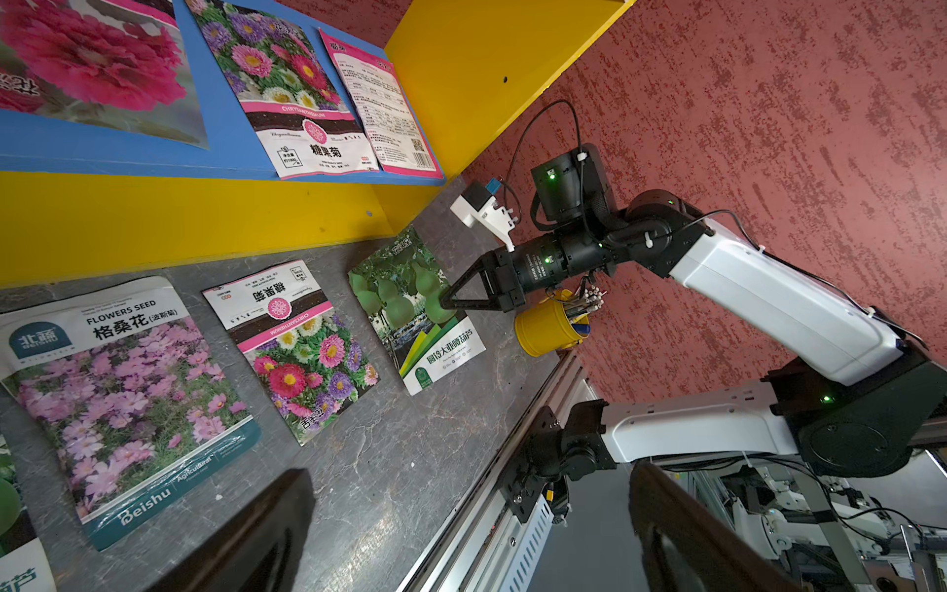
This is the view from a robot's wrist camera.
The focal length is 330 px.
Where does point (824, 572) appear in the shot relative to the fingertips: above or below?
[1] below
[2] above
1

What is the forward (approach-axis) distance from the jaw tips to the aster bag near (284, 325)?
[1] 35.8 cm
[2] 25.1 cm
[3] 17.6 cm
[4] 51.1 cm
2

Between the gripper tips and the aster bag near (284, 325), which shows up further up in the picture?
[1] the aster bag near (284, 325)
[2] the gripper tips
1

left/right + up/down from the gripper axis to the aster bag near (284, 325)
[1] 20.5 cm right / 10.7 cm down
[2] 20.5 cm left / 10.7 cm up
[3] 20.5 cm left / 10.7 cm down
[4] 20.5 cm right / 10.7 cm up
3

